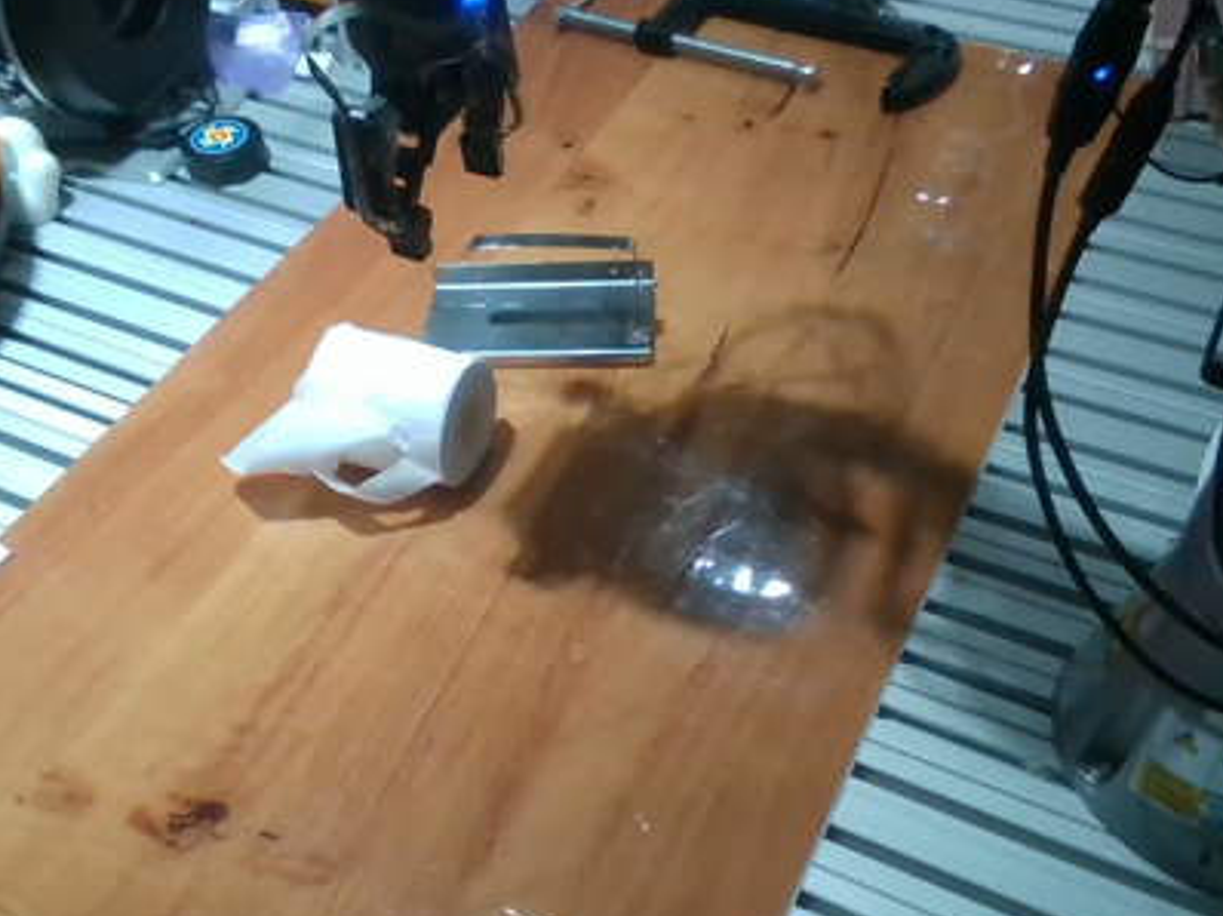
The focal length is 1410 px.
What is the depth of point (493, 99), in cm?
82.3
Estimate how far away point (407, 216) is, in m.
0.787
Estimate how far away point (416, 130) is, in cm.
76.4
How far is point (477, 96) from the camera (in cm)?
79.7
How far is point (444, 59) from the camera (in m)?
0.730
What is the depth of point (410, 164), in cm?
76.7
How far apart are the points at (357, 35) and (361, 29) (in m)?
0.006
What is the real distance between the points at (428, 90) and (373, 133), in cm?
5.3
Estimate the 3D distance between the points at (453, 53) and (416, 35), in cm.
2.3
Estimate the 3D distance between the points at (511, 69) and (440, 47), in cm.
11.1
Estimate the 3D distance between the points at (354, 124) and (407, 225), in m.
0.076
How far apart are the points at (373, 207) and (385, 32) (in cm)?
9.2
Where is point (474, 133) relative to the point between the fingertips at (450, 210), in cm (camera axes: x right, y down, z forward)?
1.4, -4.7, 0.7
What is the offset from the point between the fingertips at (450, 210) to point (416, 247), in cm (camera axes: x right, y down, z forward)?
-1.4, 2.9, -3.9
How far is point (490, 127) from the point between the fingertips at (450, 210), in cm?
5.4
